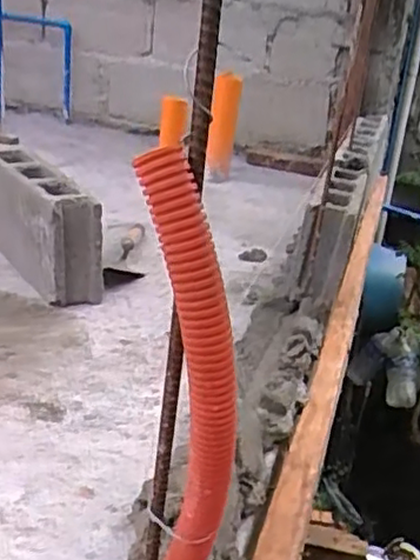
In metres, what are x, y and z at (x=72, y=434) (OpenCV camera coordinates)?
(-0.192, 0.217, 1.011)

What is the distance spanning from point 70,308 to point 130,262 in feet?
0.850

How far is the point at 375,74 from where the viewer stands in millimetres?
2669

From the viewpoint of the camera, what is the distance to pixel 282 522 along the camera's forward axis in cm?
86.0

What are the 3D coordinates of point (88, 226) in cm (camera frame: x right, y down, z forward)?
(-22.2, -9.7, 135.2)

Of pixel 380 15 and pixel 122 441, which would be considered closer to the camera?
pixel 122 441

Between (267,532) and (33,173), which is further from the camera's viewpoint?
(33,173)

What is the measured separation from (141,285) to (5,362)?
427 mm

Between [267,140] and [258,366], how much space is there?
71.61 inches

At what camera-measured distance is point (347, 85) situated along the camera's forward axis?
9.201 feet

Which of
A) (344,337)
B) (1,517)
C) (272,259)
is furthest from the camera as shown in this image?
(272,259)

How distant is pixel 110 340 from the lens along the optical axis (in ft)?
4.214

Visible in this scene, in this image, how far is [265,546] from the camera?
824mm

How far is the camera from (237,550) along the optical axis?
810mm

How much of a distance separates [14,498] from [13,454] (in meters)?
0.088

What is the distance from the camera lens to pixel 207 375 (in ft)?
1.546

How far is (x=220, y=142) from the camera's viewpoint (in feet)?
7.884

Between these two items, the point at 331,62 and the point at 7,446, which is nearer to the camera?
the point at 7,446

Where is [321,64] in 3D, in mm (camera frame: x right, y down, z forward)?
(428, -820, 2793)

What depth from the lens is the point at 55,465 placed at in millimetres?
927

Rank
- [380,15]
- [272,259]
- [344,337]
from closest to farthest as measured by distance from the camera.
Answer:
[344,337]
[272,259]
[380,15]

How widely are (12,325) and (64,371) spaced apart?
187 mm

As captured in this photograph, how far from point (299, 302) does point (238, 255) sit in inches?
16.56
